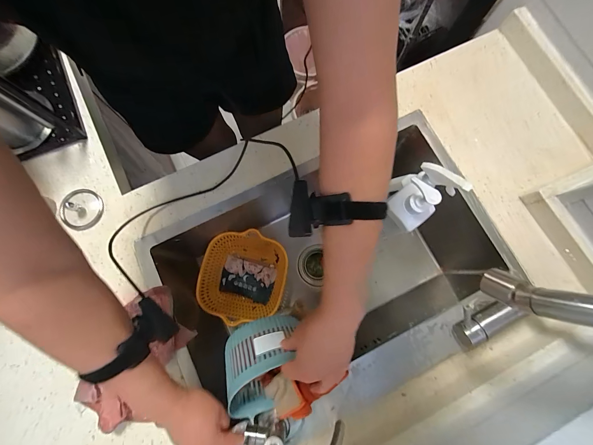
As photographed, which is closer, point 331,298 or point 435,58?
point 331,298

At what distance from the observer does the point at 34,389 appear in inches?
18.27

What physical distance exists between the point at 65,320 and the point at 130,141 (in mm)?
754

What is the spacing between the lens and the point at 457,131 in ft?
1.865

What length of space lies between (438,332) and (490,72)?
1.893ft

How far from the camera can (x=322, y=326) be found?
0.332m

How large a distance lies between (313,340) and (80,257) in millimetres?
291

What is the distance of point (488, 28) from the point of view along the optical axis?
0.622 m

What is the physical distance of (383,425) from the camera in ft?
1.436

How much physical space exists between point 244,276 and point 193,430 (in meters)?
0.355

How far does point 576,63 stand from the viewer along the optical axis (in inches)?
21.49

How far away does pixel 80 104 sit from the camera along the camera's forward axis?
1.837ft

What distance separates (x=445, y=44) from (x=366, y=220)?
71.8 centimetres

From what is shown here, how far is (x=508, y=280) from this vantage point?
0.248 m

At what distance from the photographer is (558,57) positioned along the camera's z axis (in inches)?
22.10

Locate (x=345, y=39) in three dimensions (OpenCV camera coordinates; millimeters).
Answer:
(45, -168, 247)

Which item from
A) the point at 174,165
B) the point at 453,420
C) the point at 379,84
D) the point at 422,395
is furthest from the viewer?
the point at 174,165

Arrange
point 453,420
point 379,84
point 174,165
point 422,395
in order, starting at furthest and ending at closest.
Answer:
point 174,165 → point 422,395 → point 453,420 → point 379,84

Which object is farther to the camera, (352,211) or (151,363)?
(151,363)

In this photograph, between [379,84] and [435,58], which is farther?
[435,58]

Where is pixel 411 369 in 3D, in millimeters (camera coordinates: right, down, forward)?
(207, 265, 485)

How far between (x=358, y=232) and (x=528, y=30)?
2.151ft

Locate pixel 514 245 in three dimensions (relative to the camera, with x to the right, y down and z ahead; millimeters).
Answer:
(426, 45, 524)
